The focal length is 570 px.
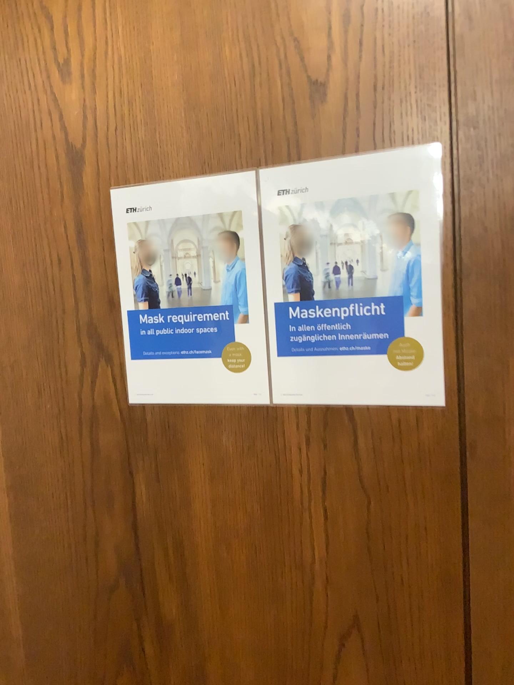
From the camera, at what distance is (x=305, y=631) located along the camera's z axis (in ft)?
2.49

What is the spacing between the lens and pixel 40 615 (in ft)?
2.99

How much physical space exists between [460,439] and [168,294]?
1.34 feet

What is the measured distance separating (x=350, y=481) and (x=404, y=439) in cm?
9

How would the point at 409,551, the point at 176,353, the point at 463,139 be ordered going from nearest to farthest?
the point at 463,139
the point at 409,551
the point at 176,353

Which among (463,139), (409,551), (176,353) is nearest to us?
(463,139)

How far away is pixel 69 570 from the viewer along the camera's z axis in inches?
34.6

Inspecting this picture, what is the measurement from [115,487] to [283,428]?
28cm

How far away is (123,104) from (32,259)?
260 mm

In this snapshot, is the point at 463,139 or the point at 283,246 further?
the point at 283,246

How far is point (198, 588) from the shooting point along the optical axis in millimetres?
802

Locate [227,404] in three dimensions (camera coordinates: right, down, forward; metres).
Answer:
(-0.04, 0.09, 0.76)

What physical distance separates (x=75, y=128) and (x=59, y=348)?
31 cm

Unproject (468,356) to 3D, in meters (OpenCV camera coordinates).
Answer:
(0.25, 0.02, 0.66)

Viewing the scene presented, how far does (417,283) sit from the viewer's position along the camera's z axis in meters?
0.66

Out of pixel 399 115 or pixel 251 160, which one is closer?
pixel 399 115

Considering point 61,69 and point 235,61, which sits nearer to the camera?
point 235,61

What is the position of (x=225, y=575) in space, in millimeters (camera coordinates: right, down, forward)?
(-43, 334, 793)

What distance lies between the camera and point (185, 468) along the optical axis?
31.2 inches

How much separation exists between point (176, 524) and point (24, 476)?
0.87 feet

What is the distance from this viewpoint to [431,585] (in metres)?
0.70

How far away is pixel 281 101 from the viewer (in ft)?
2.26

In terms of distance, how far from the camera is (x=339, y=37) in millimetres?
660
